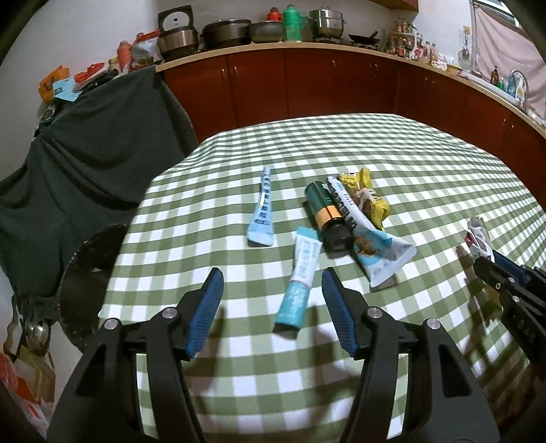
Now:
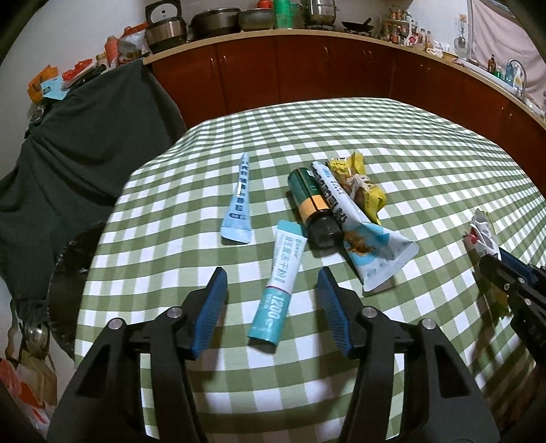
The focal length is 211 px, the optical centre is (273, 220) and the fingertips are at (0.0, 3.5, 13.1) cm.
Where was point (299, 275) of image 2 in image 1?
[316, 273]
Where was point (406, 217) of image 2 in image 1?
[407, 226]
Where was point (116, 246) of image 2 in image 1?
[142, 246]
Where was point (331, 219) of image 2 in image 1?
[343, 226]
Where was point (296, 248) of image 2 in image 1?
[313, 250]
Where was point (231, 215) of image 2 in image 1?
[256, 221]
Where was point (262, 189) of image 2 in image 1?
[282, 199]
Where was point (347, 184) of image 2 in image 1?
[356, 196]
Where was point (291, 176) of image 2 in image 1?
[308, 188]
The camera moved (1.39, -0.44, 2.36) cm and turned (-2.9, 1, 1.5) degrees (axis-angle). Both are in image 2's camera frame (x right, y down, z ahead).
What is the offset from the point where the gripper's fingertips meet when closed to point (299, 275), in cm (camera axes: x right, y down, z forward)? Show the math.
Same point in image 1: (316, 273)
Lens distortion: small
Corrected for the turn = (316, 273) rotated by (2.9, -1, -1.5) degrees = (313, 261)
Shift in x = 313 - 299 = 14 px
Pixels from centre = 313 - 273 = 40 px
Depth = (focal length × move right - pixels from centre × move ahead) / shift = (211 × 1.39 - 40 × 2.36) / 14 = (293.29 - 94.4) / 14 = 198.89 / 14 = 14.2 cm
Right of the camera = (x - centre x) × depth / focal length = (299 - 273) × 14.2 / 211 = 1.7 cm
Down from the camera = (y - centre y) × depth / focal length = (275 - 220) × 14.2 / 211 = 3.7 cm
From the fingertips = (right, down, depth) - fingertips = (1.7, 3.7, 14.2) - (0.0, 3.5, 13.1) = (1.7, 0.2, 1.1) cm
Between the fingers? maybe
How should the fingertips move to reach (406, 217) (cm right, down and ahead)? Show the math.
Same point in image 1: (407, 226)
Lens distortion: too large to triangulate
Depth by eye ≈ 15.8 cm
Right of the camera ≈ 11.7 cm
Down from the camera ≈ -0.2 cm
From the fingertips = (right, down, depth) - fingertips = (11.7, -0.2, 15.8) - (0.0, 3.5, 13.1) = (11.7, -3.7, 2.7) cm
Between the fingers? no
